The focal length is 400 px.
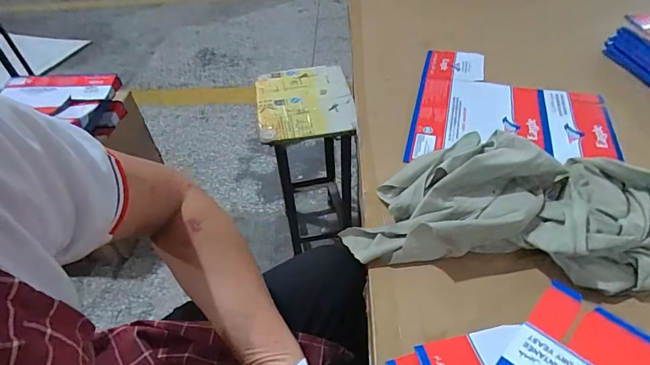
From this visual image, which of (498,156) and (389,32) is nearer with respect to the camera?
(498,156)

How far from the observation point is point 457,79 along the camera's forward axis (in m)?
0.748

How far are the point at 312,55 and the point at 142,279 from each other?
154.9 centimetres

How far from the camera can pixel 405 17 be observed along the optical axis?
3.987 feet

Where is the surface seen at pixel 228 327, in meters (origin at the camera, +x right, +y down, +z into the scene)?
(-0.089, 0.135, 0.367)

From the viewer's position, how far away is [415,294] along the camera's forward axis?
43.7 cm

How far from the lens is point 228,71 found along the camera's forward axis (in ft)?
7.093

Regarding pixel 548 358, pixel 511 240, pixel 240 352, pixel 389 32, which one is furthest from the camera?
pixel 389 32

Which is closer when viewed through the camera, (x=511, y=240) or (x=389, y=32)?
(x=511, y=240)

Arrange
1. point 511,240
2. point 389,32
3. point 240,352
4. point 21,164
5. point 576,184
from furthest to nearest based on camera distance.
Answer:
1. point 389,32
2. point 576,184
3. point 511,240
4. point 240,352
5. point 21,164

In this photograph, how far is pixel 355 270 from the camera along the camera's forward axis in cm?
46.8

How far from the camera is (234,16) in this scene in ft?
8.706

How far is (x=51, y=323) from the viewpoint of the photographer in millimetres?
210

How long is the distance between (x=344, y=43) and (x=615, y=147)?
1.872 m

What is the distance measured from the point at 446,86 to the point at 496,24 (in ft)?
2.169

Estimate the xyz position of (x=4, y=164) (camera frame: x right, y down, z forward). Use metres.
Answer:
(-0.154, -0.009, 0.190)

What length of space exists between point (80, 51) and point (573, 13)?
245.1 centimetres

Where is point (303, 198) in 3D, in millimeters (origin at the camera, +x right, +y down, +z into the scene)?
(-80, 63, 1512)

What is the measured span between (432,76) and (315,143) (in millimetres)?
1037

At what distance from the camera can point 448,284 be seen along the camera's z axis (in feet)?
1.466

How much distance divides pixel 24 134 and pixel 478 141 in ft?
1.485

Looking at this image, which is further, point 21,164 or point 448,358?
point 448,358

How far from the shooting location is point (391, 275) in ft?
1.488
